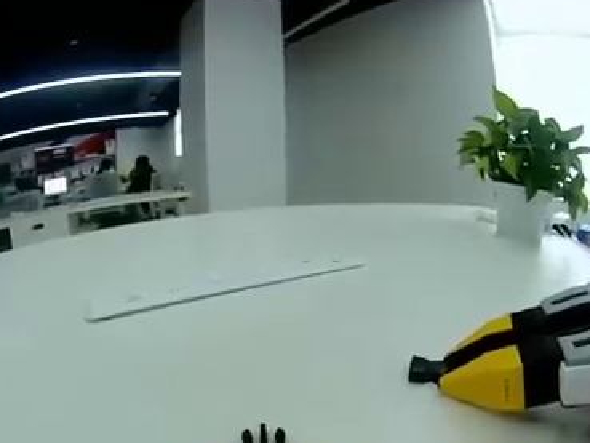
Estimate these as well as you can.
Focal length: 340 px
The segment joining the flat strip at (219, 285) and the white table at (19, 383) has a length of 20.8 cm.
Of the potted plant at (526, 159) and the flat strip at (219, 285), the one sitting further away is the potted plant.
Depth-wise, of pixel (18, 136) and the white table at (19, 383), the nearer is the white table at (19, 383).
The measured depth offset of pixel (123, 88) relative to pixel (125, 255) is 408.4 cm.
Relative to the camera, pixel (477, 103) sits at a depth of 212.1 cm.
